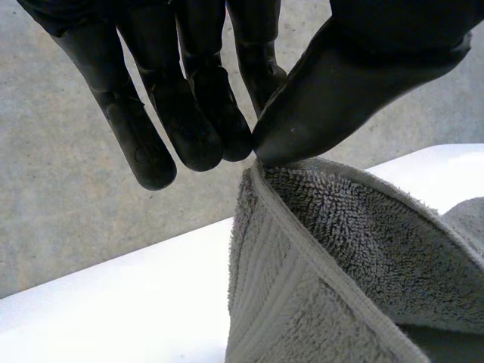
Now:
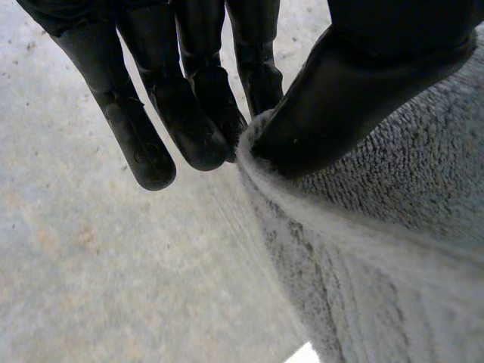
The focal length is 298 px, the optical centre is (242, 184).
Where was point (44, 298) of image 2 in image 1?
[34, 90]
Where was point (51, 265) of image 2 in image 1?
[46, 64]
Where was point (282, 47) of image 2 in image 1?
out of view
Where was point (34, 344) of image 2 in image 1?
[19, 126]
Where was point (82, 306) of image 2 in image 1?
[67, 110]
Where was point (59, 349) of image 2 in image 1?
[40, 139]
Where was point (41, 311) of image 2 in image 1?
[29, 100]
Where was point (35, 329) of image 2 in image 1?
[22, 114]
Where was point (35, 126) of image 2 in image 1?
out of view
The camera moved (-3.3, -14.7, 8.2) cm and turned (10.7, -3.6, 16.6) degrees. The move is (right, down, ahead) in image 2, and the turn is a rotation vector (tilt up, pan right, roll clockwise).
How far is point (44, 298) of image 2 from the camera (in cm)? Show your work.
In image 1: (34, 90)
Lens distortion: small
Without the rotation = (34, 90) rotated by (-10.7, 3.6, -16.6) degrees = (55, 206)
Disparity in y = 206 - 298 = -92 px
Pixels from centre = 206 - 184 = 22 px
Depth = (focal length × move down - pixels from centre × move ahead) / disparity = (298 × (-14.7) - 22 × 8.2) / (-92) = (-4380.6 - 180.4) / (-92) = -4561 / (-92) = 49.6 cm
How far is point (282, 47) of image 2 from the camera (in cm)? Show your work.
In image 1: out of view, so can't triangulate
Depth ≈ 71.9 cm
